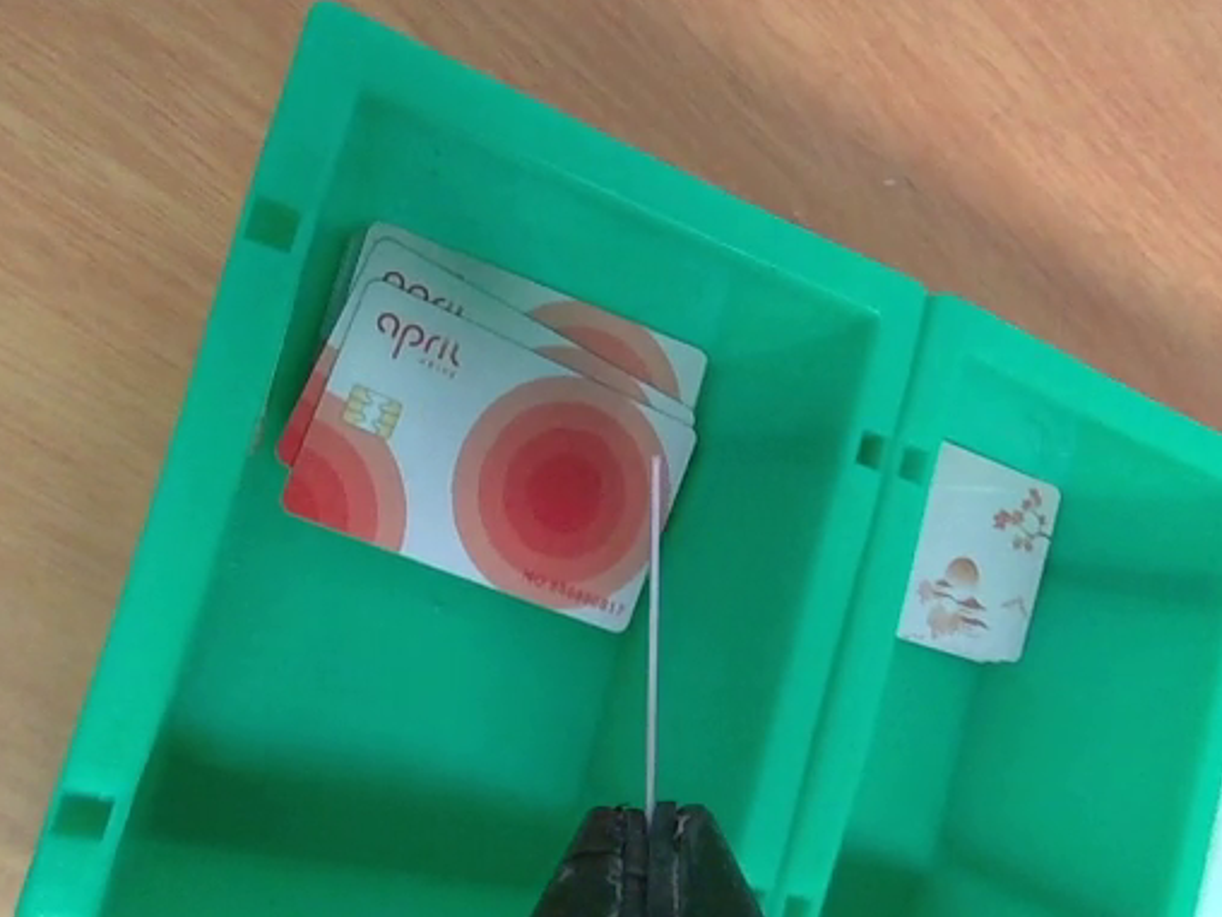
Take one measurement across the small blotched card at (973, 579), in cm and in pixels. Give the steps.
Real span: about 5.7 cm
Endpoints: (954, 656), (1002, 465)
Span in pixels = sqrt((1002 - 954)^2 + (656 - 465)^2) = 197 px
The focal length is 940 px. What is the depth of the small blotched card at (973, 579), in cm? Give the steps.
Distance from the camera = focal length * real span / span in pixels = 940 * 5.7 / 197 = 27.2 cm
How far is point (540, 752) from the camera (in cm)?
23.7
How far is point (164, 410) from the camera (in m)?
0.202
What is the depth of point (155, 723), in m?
0.135
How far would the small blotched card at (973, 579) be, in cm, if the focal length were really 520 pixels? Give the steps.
Distance from the camera = focal length * real span / span in pixels = 520 * 5.7 / 197 = 15.0 cm
